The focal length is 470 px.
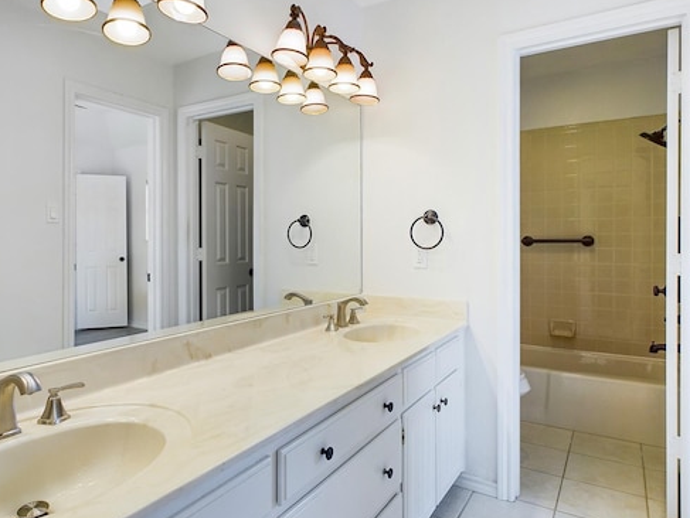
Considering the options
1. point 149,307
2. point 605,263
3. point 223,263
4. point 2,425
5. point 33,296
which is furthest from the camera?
point 605,263

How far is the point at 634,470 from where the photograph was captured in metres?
2.61

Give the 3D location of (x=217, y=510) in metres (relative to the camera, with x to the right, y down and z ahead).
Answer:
(-0.24, 0.47, 0.90)

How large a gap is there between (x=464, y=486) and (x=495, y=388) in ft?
1.67

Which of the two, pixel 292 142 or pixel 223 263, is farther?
pixel 292 142

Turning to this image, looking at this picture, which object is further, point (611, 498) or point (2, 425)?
point (611, 498)

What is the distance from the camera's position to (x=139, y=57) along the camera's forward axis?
4.46ft

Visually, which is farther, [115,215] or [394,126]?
[394,126]

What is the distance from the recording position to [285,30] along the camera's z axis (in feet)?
6.06

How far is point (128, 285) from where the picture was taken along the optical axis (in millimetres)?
1391

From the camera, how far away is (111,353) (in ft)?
4.18

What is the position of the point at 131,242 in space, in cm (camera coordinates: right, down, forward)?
(-67, -5, 140)

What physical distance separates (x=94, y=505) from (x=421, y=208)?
1.99 m

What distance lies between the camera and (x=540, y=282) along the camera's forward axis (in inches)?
150

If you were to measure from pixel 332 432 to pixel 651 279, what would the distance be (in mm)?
3083

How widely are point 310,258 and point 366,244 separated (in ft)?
1.49

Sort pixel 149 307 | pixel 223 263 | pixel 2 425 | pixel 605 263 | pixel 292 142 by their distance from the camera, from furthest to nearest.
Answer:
pixel 605 263 → pixel 292 142 → pixel 223 263 → pixel 149 307 → pixel 2 425

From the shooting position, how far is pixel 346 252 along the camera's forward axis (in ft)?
8.24

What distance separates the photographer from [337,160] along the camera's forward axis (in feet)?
8.09

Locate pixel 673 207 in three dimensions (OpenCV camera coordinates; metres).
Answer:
(1.35, -0.22, 2.05)

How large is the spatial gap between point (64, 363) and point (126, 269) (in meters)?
0.33

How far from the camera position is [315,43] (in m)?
2.05

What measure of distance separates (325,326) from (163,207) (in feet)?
3.38
